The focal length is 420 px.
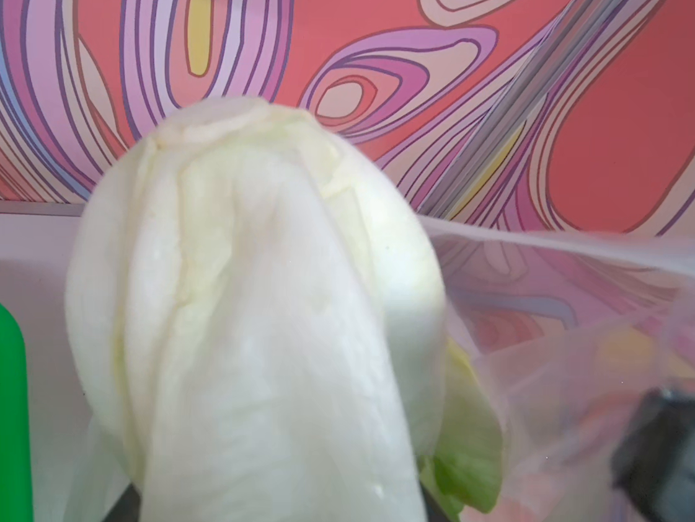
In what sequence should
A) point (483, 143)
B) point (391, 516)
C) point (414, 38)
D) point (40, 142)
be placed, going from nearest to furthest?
point (391, 516), point (40, 142), point (414, 38), point (483, 143)

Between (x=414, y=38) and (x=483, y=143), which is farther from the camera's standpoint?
(x=483, y=143)

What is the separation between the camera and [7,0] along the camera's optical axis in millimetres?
324

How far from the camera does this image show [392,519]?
0.214ft

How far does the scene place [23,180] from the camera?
440mm

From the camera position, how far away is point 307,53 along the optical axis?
488 mm

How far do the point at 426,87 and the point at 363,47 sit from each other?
0.122 meters

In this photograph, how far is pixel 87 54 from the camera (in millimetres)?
383

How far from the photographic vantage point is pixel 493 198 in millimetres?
707

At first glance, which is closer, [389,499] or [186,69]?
[389,499]

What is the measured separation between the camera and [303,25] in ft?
1.516

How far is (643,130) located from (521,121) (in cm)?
15.6

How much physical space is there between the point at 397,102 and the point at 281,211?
1.858 ft

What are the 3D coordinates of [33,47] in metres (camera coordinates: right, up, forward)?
(-0.311, 0.199, 0.357)

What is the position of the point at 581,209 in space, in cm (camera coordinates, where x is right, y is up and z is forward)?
(29.4, 6.5, 60.2)

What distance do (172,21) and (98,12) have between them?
0.234 feet

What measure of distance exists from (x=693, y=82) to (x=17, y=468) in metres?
0.694

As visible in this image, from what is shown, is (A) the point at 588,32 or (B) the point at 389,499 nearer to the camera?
(B) the point at 389,499

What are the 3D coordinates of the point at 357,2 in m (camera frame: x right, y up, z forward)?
(0.008, 0.274, 0.470)

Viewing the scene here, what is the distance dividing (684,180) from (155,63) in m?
0.585

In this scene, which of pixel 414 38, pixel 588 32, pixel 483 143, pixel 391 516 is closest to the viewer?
pixel 391 516

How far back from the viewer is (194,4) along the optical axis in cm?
39.7

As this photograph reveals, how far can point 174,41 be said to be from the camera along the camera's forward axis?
414 mm
